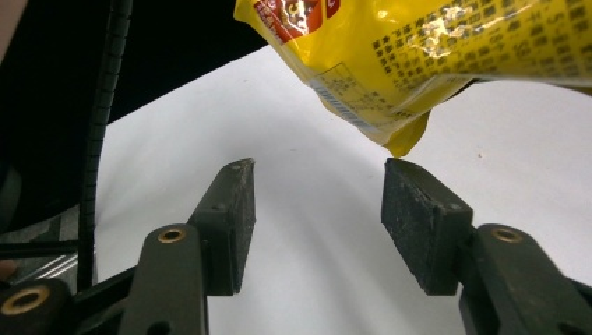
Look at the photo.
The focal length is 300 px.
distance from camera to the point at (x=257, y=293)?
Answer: 16.4 centimeters
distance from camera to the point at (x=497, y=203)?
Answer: 16.4 centimeters
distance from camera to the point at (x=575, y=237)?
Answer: 14.2 centimeters
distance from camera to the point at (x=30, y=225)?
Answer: 114.5 centimeters
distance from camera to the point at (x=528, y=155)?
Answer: 17.9 centimeters
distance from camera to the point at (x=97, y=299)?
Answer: 6.4 centimeters
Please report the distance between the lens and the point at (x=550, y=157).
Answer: 17.4 centimeters
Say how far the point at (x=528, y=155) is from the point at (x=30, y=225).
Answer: 151.7 centimeters
